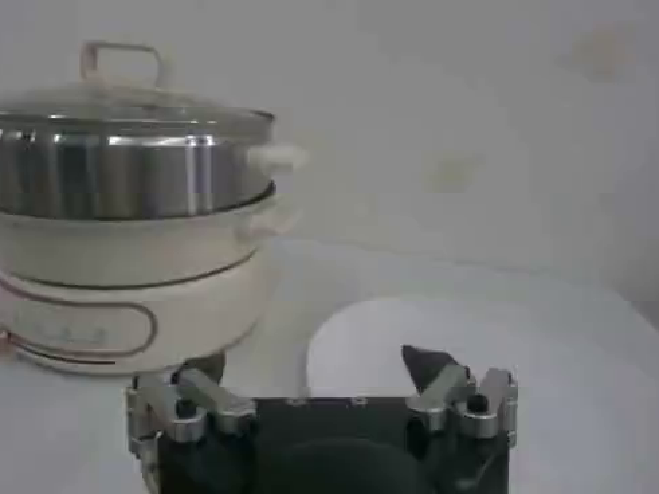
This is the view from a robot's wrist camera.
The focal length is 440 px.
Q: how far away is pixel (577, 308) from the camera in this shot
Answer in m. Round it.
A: 0.59
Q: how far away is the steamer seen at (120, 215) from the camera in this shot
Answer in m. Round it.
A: 0.32
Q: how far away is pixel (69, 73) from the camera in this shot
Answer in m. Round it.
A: 0.76
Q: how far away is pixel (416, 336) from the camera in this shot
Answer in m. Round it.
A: 0.47
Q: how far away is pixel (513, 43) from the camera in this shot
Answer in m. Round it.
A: 0.60
